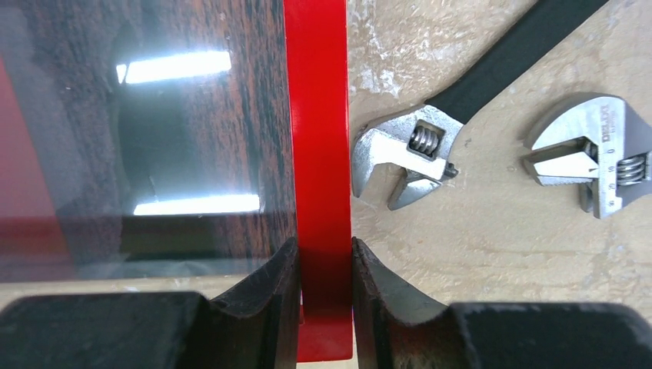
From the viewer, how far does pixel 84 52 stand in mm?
155

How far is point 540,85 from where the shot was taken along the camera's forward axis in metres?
0.17

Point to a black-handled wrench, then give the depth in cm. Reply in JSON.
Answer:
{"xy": [408, 157], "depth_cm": 16.9}

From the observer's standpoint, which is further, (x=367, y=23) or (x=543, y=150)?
(x=543, y=150)

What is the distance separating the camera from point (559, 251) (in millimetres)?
206

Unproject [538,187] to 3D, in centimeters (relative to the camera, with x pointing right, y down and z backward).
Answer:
(11.8, -0.1, -19.0)

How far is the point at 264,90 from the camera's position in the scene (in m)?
0.17

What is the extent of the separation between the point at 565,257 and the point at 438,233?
0.281ft

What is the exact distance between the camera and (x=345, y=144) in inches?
4.62

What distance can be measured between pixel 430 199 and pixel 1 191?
234 mm

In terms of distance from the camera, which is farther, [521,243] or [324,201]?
[521,243]

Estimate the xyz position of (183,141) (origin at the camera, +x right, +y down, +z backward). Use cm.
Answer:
(-7.7, -2.4, -17.2)

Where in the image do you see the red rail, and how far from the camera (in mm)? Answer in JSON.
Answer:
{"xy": [317, 116], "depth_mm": 114}

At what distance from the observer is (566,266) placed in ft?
0.69

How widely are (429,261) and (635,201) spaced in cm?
12.5

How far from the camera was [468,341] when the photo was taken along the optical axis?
38mm

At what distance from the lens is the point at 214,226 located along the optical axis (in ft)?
0.62

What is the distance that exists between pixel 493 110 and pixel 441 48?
4.3cm
